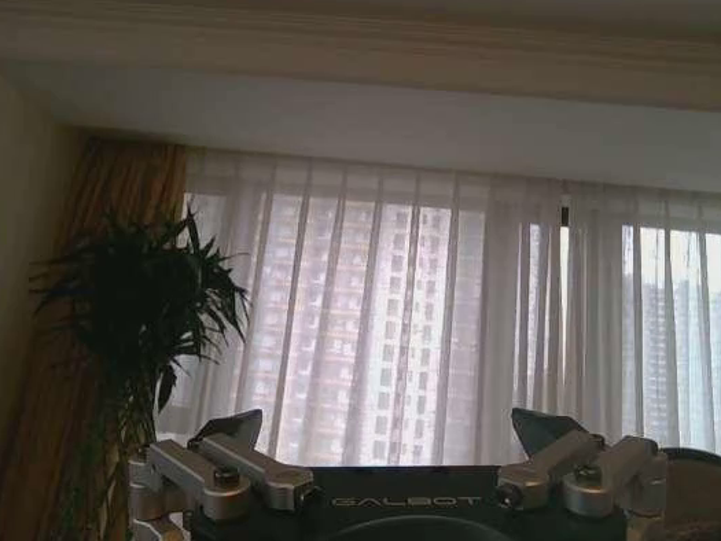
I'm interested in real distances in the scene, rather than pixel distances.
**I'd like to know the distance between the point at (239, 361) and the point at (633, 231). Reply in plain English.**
~2.11 metres

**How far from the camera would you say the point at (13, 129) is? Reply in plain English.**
Its depth is about 2.30 metres.

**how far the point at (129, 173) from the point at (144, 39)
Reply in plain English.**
Close to 0.86 metres.

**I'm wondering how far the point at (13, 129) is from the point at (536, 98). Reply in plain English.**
Looks like 2.12 metres.

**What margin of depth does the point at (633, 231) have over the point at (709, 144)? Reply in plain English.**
It's 0.64 metres farther away.

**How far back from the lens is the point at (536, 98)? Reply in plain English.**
Estimated at 1.97 metres.

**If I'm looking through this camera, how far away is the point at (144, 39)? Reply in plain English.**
2.05 metres, roughly.

